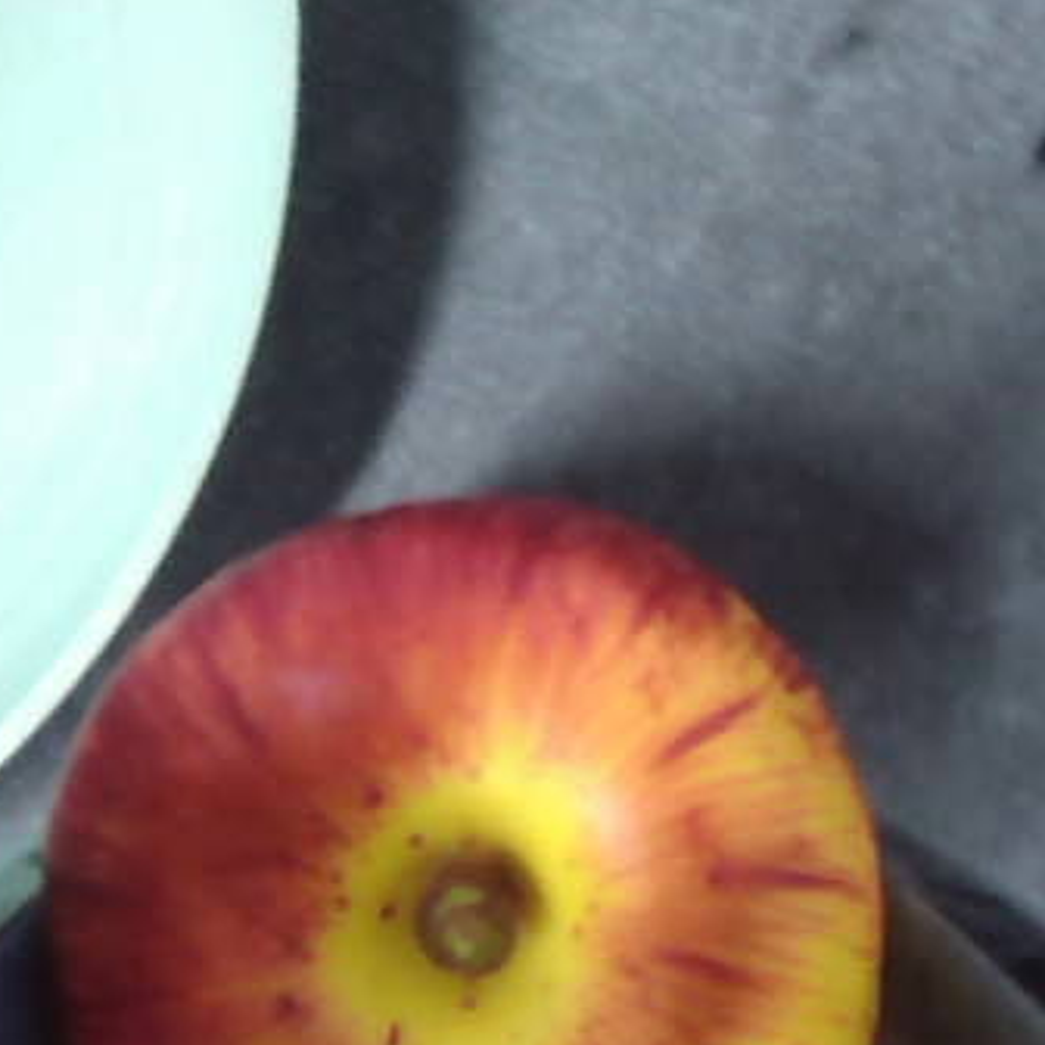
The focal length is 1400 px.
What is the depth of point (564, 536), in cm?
10.8
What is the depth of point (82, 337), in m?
0.17
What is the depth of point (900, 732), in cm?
15.8
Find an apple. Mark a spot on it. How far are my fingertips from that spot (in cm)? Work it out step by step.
Where the fingertips would meet: pixel (474, 850), depth ≈ 13.4 cm
Apple: pixel (461, 894), depth ≈ 10.1 cm
Ahead = object depth - fingertip depth = 10.1 - 13.4 = -3.3 cm
Right of the fingertips ≈ -0.1 cm
Down from the fingertips ≈ -0.3 cm
Straight-line distance = √(ahead² + right² + down²) = √((-3.3)² + (-0.1)² + (-0.3)²) = 3.3 cm
